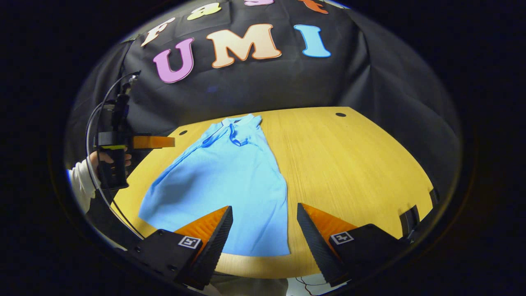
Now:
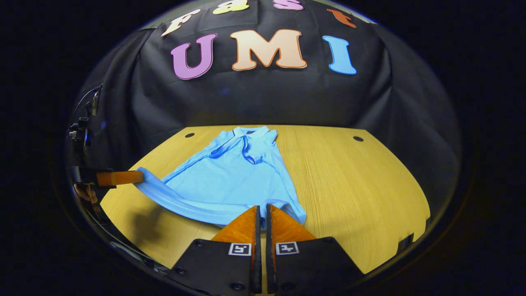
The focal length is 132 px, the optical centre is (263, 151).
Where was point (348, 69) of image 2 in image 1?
[322, 53]
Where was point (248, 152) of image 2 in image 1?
[235, 137]
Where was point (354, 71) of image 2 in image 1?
[328, 54]
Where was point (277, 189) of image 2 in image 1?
[261, 163]
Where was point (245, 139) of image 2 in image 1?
[232, 127]
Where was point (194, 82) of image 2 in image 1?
[180, 84]
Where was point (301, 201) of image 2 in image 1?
[282, 171]
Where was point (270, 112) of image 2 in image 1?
[253, 101]
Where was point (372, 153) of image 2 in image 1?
[355, 126]
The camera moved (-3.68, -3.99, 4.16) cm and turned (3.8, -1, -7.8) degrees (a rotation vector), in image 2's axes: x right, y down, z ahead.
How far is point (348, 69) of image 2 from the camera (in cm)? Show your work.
Same point in image 1: (322, 53)
Lens distortion: too large to triangulate
Depth by eye ≈ 43.7 cm
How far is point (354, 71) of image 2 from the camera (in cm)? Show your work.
Same point in image 1: (328, 54)
Lens distortion: too large to triangulate
Depth by eye ≈ 43.3 cm
